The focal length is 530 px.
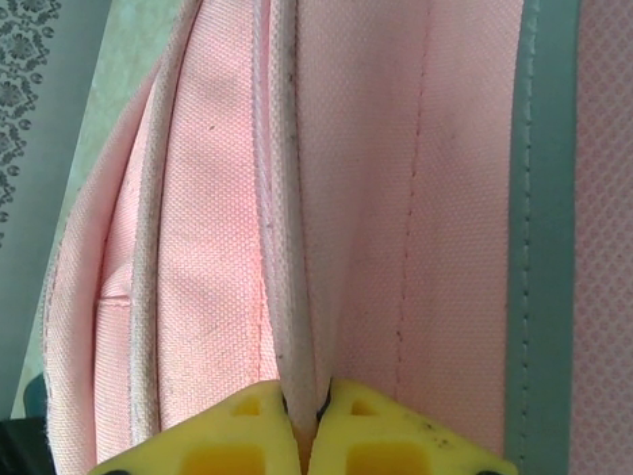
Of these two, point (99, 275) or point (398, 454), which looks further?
point (99, 275)

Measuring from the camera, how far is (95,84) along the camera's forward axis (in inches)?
24.76

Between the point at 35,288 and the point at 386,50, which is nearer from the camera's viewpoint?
the point at 386,50

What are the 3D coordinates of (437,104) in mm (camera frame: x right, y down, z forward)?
(24, -26, 104)

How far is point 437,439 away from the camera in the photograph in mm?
72

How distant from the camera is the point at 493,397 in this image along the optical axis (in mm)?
92

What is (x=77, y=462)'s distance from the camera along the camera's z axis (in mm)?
132

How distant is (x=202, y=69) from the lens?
11.6 centimetres

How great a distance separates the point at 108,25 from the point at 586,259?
26.37 inches

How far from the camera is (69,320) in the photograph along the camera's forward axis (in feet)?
0.443

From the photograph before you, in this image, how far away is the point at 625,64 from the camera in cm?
9.2

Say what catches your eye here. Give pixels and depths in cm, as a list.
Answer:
- student bag (411,125): 10.4 cm

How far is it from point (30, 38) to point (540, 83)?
0.696 m

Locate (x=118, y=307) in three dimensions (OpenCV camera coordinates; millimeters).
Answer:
(-49, 17, 131)

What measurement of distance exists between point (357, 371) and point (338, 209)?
2.9 cm

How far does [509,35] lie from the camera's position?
0.098 m

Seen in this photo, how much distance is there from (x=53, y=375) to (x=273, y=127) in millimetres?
94

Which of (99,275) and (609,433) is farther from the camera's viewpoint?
(99,275)
